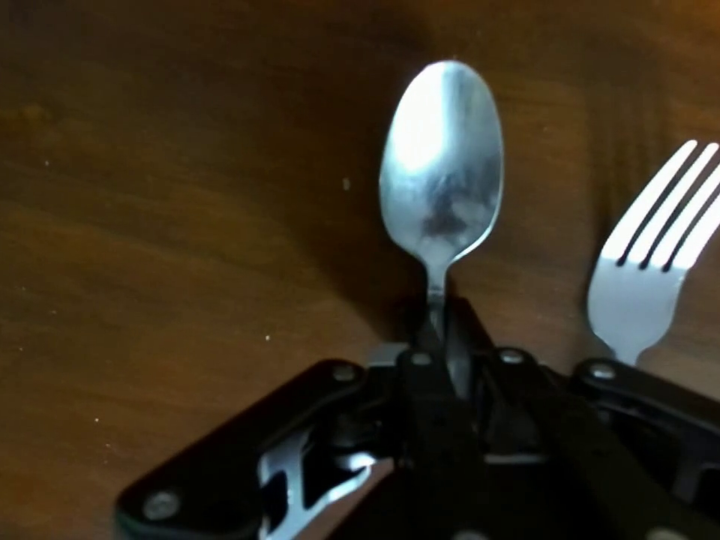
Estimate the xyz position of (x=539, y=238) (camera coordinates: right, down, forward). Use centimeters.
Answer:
(5.4, -1.0, 16.8)

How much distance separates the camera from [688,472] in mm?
106

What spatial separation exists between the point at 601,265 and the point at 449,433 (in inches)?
3.95

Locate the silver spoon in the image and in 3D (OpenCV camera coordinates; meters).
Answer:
[441,158], at (0.023, -0.031, 0.155)

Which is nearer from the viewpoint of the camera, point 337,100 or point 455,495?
point 455,495

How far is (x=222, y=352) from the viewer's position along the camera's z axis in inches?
6.87

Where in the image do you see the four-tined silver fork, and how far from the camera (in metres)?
[645, 278], 0.171 metres

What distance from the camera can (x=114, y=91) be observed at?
0.152 m

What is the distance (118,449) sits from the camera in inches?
7.18

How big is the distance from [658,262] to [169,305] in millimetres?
150

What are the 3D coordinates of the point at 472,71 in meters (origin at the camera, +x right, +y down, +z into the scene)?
(0.030, -0.053, 0.150)

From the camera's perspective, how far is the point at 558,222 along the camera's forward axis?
0.549 feet

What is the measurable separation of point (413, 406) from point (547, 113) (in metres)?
0.100

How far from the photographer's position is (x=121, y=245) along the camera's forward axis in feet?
0.539

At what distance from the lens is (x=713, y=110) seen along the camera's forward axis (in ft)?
0.526

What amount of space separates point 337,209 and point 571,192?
0.227ft

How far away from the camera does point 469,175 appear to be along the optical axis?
0.157 metres

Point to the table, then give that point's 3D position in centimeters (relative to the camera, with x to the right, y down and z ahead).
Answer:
(154, 316), at (-6.5, 1.5, 17.1)

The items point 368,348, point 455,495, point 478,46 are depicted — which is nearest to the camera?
point 455,495

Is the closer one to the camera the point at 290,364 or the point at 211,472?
the point at 211,472
